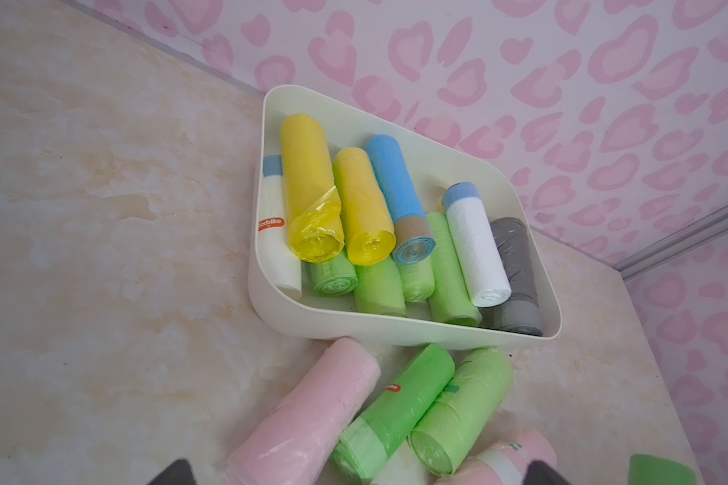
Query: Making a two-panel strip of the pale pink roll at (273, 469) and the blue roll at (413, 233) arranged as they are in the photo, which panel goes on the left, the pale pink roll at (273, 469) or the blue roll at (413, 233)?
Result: the pale pink roll
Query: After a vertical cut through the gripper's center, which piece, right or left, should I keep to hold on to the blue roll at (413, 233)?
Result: right
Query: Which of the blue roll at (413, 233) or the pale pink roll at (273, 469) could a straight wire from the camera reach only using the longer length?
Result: the blue roll
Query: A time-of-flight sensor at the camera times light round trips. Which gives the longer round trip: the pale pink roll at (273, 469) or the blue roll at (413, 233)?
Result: the blue roll
